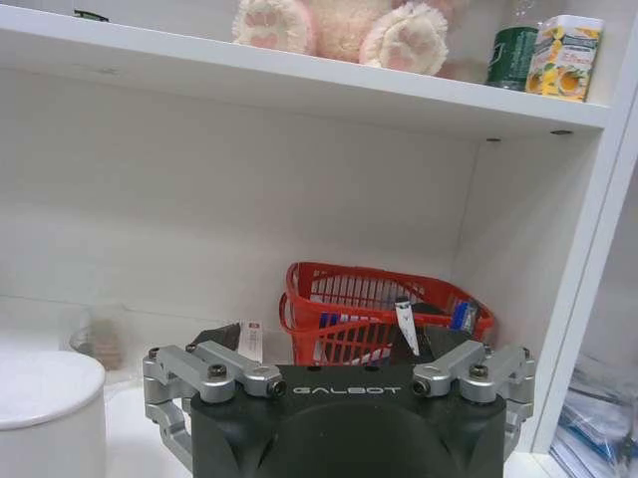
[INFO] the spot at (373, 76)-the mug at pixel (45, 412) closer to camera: the mug at pixel (45, 412)
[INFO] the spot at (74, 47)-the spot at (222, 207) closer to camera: the spot at (74, 47)
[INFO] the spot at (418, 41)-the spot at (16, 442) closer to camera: the spot at (16, 442)
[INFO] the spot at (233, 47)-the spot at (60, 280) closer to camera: the spot at (233, 47)
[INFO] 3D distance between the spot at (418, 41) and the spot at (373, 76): 5.3 cm
